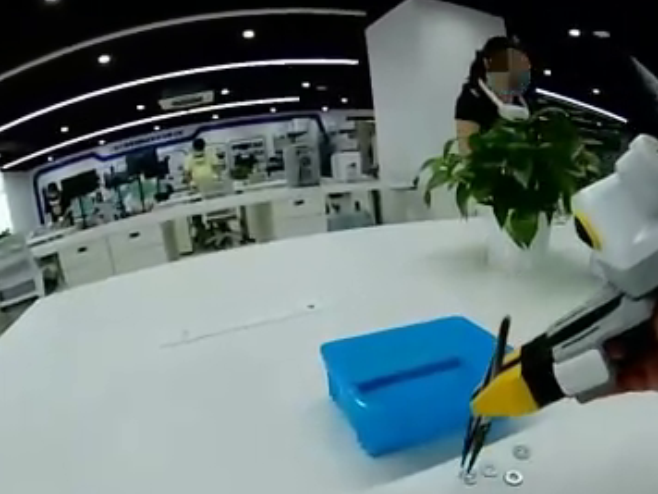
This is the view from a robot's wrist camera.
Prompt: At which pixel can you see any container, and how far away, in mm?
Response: (x=405, y=378), 379mm

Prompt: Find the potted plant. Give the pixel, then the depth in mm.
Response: (x=525, y=165), 626mm

